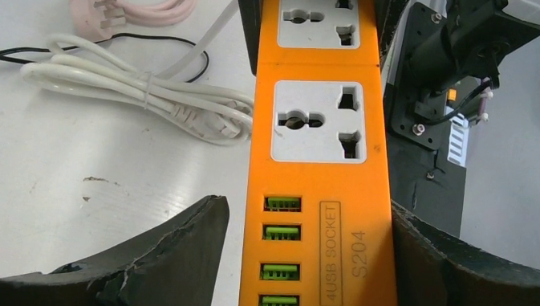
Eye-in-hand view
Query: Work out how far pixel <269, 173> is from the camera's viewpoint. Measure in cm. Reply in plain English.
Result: Looking through the camera, pixel <269, 173> is about 12.0 cm away.
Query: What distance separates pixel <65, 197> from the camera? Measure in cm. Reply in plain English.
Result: Pixel <65, 197> is at a depth of 27.4 cm.
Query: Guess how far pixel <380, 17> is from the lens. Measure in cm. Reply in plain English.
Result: Pixel <380, 17> has a depth from the camera of 14.4 cm.
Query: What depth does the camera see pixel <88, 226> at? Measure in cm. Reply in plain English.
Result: In this image, the depth of pixel <88, 226> is roughly 27.3 cm.
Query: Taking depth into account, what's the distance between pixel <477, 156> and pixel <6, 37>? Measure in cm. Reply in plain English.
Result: A straight line from pixel <477, 156> to pixel <6, 37> would be 49.4 cm long.
